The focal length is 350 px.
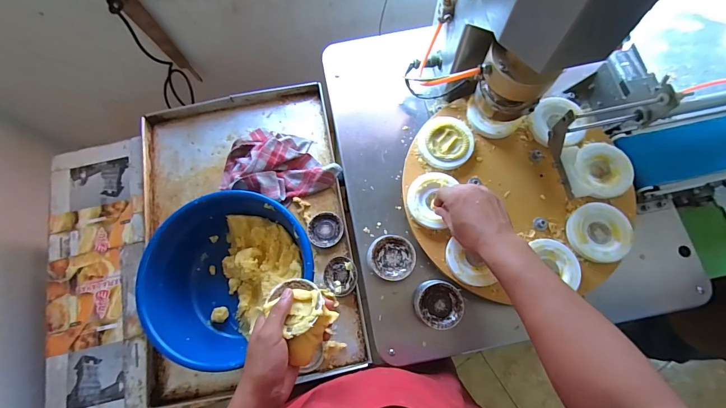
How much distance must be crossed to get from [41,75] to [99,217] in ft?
2.37

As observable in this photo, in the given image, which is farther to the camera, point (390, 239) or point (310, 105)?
point (310, 105)

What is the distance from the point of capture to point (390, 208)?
67.5 cm

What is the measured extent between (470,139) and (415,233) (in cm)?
19.9

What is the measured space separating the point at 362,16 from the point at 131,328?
921 millimetres

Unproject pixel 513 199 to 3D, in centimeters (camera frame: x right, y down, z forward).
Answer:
(26.7, -0.7, 61.8)

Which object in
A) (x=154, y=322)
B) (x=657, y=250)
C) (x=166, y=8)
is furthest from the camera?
(x=166, y=8)

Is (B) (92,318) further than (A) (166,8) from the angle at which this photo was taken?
No

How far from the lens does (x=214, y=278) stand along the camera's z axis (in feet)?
2.32

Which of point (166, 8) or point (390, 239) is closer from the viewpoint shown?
point (390, 239)

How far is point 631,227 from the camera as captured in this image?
575mm

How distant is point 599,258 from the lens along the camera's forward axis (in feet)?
1.85

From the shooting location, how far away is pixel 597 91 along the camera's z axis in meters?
0.68

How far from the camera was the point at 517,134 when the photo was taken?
64.4 cm

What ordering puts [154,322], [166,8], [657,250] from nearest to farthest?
1. [154,322]
2. [657,250]
3. [166,8]

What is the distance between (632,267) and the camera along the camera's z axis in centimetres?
65.2

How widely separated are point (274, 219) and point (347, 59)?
39.4 cm

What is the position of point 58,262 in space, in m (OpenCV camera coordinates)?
(-0.625, 0.119, 0.715)

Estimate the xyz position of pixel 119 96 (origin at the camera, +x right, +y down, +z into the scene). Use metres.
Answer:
(-0.867, -0.384, 1.241)

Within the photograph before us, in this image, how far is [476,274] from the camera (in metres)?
0.55

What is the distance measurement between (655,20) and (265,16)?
955mm

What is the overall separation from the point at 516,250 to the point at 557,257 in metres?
0.19

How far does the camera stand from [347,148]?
711 mm
